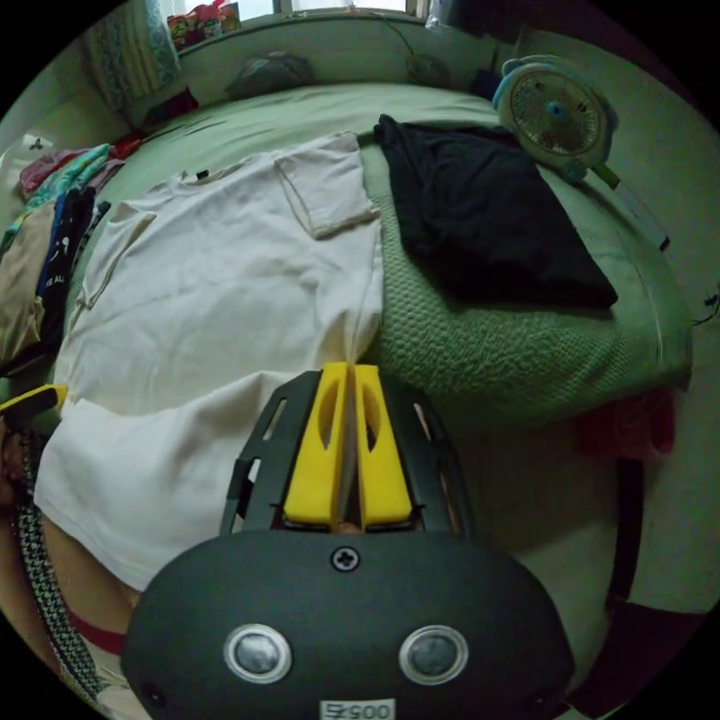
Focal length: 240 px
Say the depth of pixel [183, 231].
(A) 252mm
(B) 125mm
(A) 252mm

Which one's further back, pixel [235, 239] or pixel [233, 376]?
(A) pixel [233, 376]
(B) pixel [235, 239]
(B) pixel [235, 239]

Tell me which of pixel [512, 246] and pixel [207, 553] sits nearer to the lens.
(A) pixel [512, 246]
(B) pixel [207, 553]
(B) pixel [207, 553]

